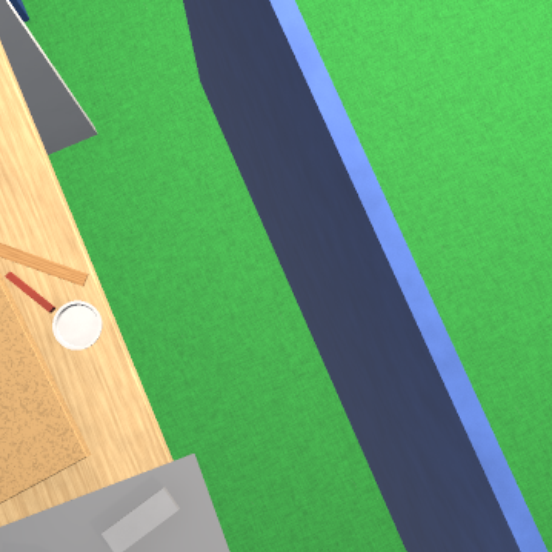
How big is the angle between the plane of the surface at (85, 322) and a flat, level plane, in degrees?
0

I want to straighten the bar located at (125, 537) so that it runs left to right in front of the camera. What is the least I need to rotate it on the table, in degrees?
36

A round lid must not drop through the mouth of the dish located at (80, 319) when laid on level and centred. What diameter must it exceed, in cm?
5.1

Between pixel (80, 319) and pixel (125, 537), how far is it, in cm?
25.8

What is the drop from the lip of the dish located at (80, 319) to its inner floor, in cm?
0.8

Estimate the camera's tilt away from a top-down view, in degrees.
7

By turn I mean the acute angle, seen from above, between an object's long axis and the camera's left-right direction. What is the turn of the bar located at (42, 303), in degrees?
38

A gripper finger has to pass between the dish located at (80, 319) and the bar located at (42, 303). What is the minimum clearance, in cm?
0.6

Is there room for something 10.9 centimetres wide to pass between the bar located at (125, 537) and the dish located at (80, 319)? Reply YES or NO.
YES

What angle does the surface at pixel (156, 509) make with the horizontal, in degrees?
0

